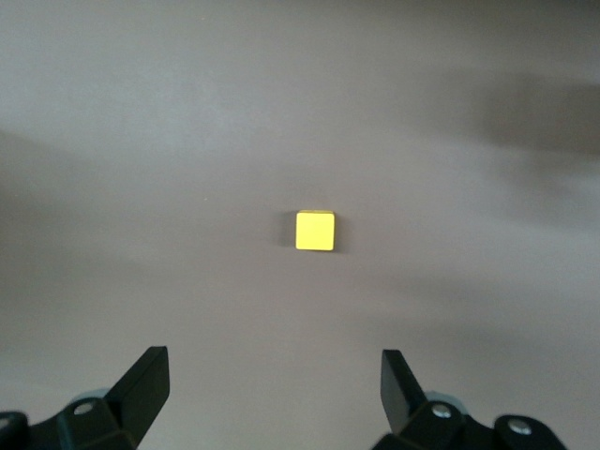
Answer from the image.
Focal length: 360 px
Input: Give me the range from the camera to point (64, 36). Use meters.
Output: 0.524 meters.
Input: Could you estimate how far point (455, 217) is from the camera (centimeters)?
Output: 51.7 centimeters.
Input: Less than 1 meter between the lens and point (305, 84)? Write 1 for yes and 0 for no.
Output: 1
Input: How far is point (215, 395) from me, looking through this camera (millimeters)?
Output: 580 millimeters.
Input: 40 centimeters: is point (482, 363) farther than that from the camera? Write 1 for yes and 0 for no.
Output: 1
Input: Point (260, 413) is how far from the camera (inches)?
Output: 22.8 inches.
